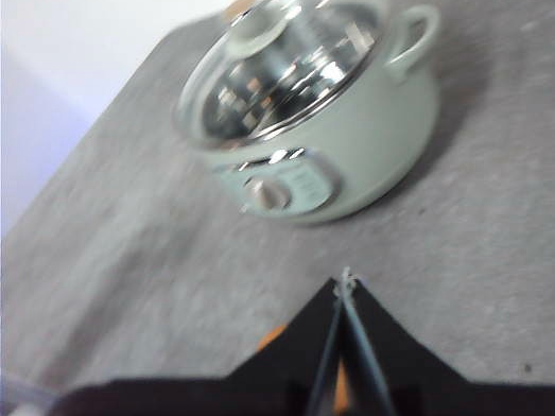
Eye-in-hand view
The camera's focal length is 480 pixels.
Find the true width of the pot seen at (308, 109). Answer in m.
0.240 m
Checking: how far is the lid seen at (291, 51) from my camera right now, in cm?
51.8 cm
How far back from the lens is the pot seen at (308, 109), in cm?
37.5 cm
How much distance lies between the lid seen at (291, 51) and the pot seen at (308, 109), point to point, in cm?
17.1 cm
